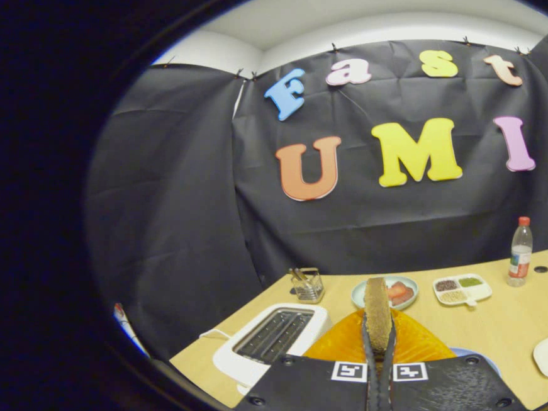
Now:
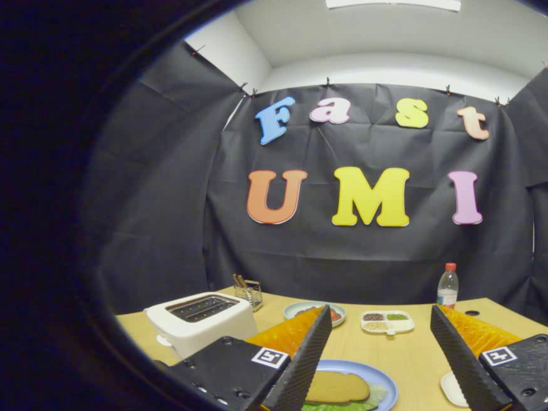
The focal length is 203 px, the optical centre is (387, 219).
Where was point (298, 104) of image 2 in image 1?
[309, 73]
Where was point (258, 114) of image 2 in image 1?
[267, 93]
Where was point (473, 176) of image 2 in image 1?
[518, 121]
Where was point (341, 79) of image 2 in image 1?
[347, 43]
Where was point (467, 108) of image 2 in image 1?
[492, 56]
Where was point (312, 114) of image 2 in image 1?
[328, 79]
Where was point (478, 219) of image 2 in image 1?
[531, 165]
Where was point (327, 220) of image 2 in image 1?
[374, 183]
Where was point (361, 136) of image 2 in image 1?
[390, 91]
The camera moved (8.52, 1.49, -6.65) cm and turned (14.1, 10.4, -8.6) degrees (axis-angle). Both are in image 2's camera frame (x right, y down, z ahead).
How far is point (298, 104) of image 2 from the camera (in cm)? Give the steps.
Same point in image 1: (309, 73)
Lens distortion: too large to triangulate
Depth by eye ≈ 92.8 cm
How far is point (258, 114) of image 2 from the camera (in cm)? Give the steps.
Same point in image 1: (267, 93)
Lens distortion: too large to triangulate
Depth by eye ≈ 87.1 cm
